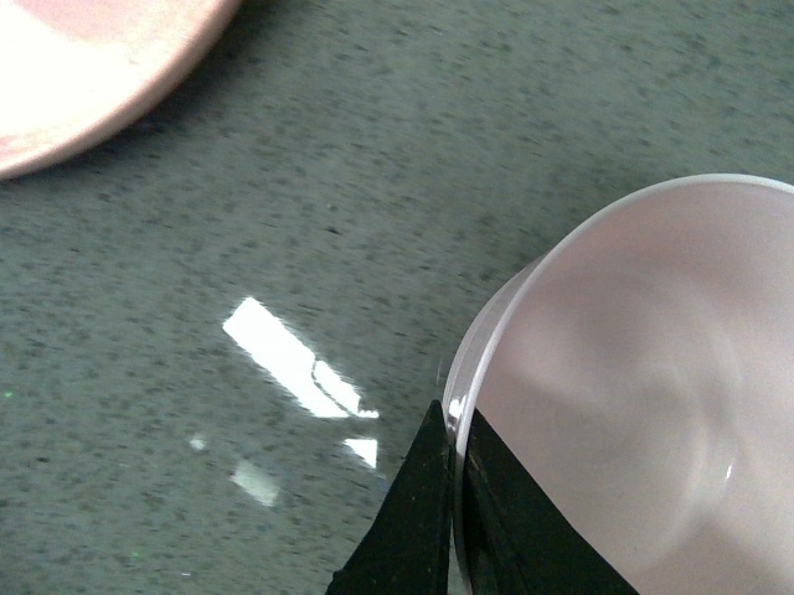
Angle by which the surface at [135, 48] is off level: 8 deg
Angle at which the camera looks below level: 85 deg
